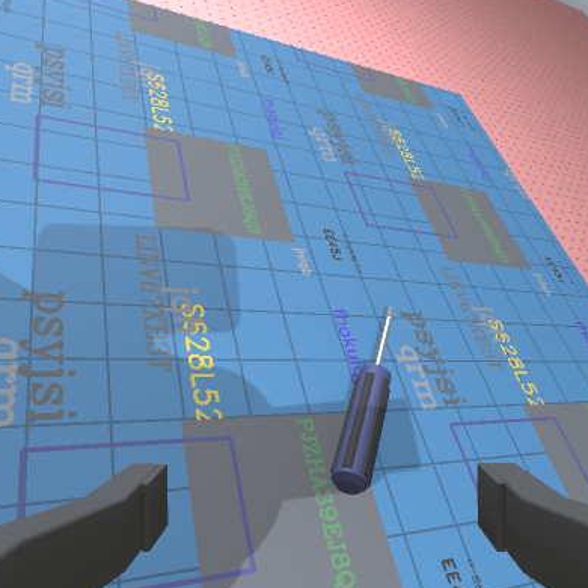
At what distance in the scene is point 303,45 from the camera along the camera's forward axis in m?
2.431

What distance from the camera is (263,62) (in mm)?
493

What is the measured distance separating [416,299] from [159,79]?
9.74 inches

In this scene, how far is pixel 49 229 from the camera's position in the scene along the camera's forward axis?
11.30 inches

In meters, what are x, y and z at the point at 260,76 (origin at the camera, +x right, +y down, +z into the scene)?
(-0.029, -0.184, 0.476)

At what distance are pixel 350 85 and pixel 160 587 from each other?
46.5 centimetres

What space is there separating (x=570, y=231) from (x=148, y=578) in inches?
96.46

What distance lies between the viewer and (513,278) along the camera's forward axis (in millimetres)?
428

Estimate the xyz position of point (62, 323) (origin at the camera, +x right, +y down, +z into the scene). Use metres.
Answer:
(-0.107, 0.014, 0.255)

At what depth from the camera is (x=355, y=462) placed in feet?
0.806

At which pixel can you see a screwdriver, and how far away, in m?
[364, 424], 0.261 m

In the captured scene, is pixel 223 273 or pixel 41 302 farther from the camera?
pixel 223 273

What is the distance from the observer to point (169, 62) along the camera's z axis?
434 mm

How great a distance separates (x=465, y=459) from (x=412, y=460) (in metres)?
0.035

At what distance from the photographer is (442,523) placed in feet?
0.862

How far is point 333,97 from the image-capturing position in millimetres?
504

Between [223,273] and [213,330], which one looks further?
[223,273]

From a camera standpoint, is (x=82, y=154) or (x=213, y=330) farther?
(x=82, y=154)
